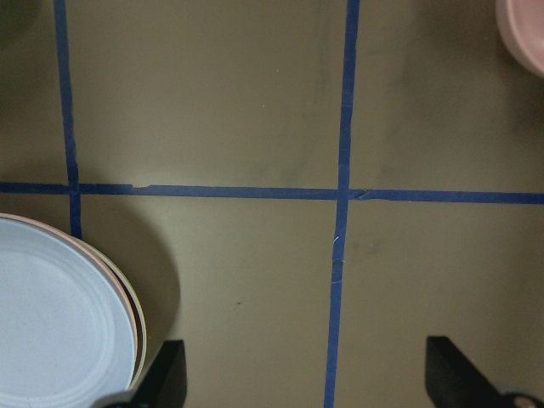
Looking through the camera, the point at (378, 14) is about 32 cm away.
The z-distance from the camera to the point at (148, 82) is 34 cm.
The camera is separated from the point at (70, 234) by 37 cm.
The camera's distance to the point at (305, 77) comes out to 33 cm.
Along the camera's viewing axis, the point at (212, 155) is 35 cm out.
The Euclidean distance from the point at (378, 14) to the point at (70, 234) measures 33 cm.
